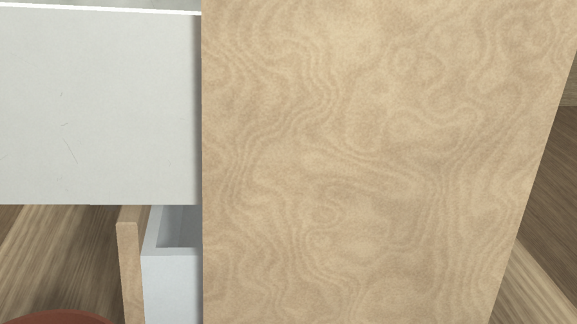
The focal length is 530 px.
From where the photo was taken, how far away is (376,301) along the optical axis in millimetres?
334

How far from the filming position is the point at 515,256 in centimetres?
54.2

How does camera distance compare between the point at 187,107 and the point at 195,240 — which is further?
the point at 195,240

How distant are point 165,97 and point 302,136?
73mm

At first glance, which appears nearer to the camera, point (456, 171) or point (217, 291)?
point (456, 171)

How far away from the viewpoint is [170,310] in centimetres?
34.0

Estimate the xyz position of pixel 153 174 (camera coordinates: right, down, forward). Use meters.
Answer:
(-0.074, 0.007, 0.293)

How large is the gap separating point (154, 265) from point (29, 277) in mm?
207

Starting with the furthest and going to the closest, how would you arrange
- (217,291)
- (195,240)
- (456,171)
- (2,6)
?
(195,240) > (217,291) > (456,171) > (2,6)

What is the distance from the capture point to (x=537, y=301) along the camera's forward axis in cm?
48.3

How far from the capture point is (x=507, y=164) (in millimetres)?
296

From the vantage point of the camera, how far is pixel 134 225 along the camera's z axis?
1.001 feet

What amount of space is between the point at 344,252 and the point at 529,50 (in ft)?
0.483

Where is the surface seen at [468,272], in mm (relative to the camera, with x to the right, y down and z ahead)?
(112, 69, 330)

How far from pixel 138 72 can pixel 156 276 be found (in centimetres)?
13.0

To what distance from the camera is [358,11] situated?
0.811 feet

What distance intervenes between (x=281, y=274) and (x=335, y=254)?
1.33 inches

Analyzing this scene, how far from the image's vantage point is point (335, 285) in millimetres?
324

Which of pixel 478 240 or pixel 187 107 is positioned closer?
pixel 187 107

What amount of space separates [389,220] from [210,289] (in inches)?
4.42

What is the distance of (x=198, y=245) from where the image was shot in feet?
1.649

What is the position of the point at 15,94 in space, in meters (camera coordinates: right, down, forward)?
(-0.135, -0.034, 0.265)

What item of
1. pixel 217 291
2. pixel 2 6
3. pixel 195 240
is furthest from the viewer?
pixel 195 240
